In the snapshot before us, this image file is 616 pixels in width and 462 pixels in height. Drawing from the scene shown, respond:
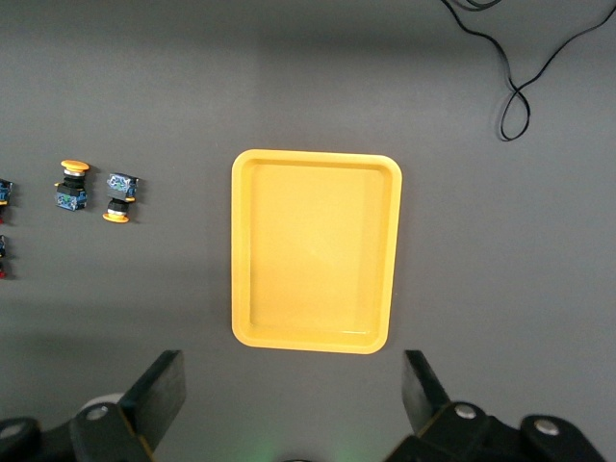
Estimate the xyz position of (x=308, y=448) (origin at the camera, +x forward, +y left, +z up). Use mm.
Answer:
(712, 4, -415)

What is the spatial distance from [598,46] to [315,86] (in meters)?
0.425

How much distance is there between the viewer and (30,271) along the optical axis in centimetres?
67.2

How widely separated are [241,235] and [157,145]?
20.5 cm

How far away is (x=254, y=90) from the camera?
0.590m

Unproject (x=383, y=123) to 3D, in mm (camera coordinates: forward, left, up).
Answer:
(589, -115, 172)

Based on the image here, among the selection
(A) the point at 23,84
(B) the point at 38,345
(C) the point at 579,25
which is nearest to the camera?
(C) the point at 579,25

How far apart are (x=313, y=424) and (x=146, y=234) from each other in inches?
18.38

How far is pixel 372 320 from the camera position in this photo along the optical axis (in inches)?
25.74

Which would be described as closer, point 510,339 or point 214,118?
point 214,118

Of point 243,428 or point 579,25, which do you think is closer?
point 579,25

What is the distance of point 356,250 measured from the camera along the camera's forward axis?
63.0cm

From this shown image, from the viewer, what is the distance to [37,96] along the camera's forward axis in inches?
24.04

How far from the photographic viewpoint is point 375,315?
25.34 inches

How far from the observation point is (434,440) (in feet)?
0.298

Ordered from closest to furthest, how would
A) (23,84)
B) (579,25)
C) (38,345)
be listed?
1. (579,25)
2. (23,84)
3. (38,345)

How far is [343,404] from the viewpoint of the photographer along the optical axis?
2.261 ft

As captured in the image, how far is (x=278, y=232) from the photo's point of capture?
24.83 inches

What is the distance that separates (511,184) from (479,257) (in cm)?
12.9

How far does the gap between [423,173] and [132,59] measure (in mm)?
501

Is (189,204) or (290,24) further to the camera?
(189,204)

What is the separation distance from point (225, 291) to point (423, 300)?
0.345 meters

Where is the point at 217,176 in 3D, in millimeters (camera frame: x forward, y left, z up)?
(620, 156, 93)
